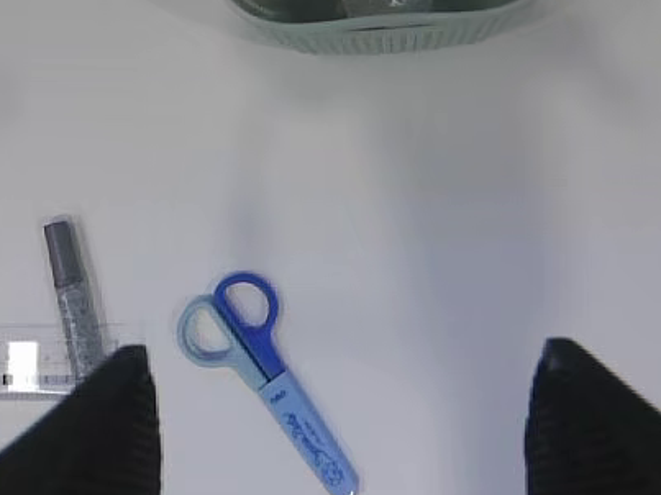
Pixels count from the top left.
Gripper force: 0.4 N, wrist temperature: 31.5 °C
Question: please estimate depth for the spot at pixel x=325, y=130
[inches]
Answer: around 16 inches

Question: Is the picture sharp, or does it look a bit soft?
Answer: It looks a bit soft and grainy, without much fine detail.

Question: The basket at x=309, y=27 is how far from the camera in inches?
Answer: around 12 inches

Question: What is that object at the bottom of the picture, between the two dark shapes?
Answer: It's a pair of scissors with its blades in a cover.

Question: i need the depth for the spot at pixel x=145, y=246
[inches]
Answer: around 17 inches

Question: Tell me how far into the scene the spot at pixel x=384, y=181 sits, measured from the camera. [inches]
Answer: around 16 inches

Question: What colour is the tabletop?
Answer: White or pale grey

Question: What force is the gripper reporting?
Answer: 0.4 N

